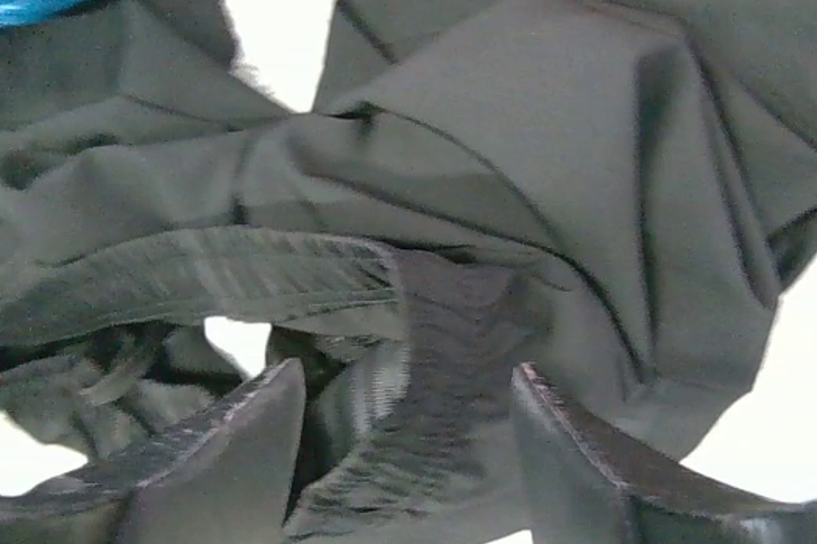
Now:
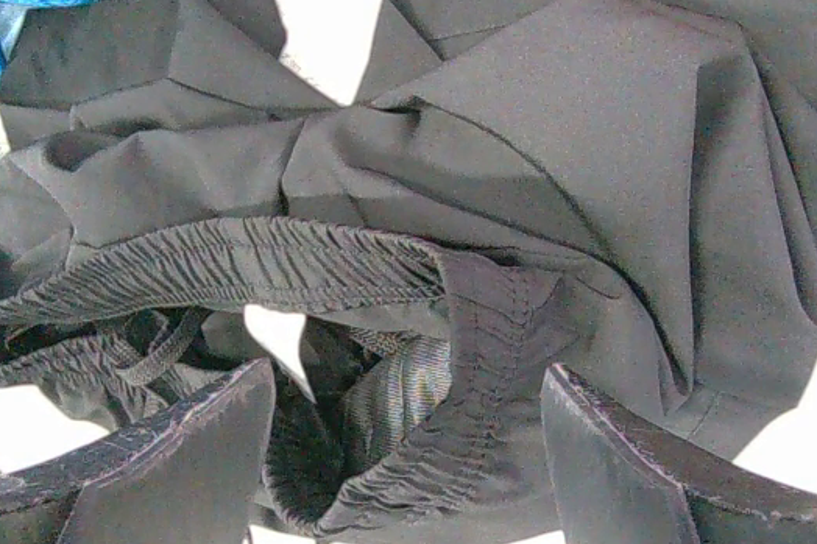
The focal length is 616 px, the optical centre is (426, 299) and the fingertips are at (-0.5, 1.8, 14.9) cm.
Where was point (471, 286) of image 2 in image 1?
[426, 285]
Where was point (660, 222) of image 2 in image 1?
[610, 213]
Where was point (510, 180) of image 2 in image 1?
[462, 178]
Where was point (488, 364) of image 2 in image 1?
[445, 362]
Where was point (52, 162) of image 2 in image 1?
[5, 183]
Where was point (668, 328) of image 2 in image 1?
[623, 318]
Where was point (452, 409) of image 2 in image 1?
[411, 407]
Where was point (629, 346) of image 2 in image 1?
[585, 338]
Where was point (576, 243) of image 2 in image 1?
[527, 238]
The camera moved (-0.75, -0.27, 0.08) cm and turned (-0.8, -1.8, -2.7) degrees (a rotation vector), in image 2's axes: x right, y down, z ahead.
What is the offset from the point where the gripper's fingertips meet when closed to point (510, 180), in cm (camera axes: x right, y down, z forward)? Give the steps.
Same point in image 1: (462, 178)
Lens distortion: small
With the camera's turn undone = (462, 178) rotated by (0.8, 1.8, 2.7) degrees = (487, 171)
Parallax in x = 487 - 510 = -23 px
Pixels from centre = 487 - 426 = 61 px
Depth = (focal length * move right - pixels from centre * move ahead) / parallax = (616 * (-0.75) - 61 * 0.08) / (-23) = (-462 - 4.88) / (-23) = -466.88 / (-23) = 20.3 cm
Right of the camera = (x - centre x) * depth / focal length = (510 - 426) * 20.3 / 616 = 2.8 cm
Down from the camera = (y - centre y) * depth / focal length = (180 - 299) * 20.3 / 616 = -3.9 cm
From the fingertips = (right, down, depth) - fingertips = (2.8, -3.9, 20.3) - (-0.5, 1.8, 14.9) = (3.3, -5.7, 5.4) cm
Would closing now pinch that exact spot? no
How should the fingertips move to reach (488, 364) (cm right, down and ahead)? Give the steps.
Same point in image 1: (445, 362)
Lens distortion: small
With the camera's turn undone = (445, 362) rotated by (0.8, 1.8, 2.7) degrees = (462, 355)
Parallax in x = 462 - 488 = -26 px
Pixels from centre = 462 - 426 = 36 px
Depth = (focal length * move right - pixels from centre * move ahead) / parallax = (616 * (-0.75) - 36 * 0.08) / (-26) = (-462 - 2.88) / (-26) = -464.88 / (-26) = 17.9 cm
Right of the camera = (x - centre x) * depth / focal length = (488 - 426) * 17.9 / 616 = 1.8 cm
Down from the camera = (y - centre y) * depth / focal length = (364 - 299) * 17.9 / 616 = 1.9 cm
From the fingertips = (right, down, depth) - fingertips = (1.8, 1.9, 17.9) - (-0.5, 1.8, 14.9) = (2.3, 0.1, 3.0) cm
Would closing now pinch that exact spot? no
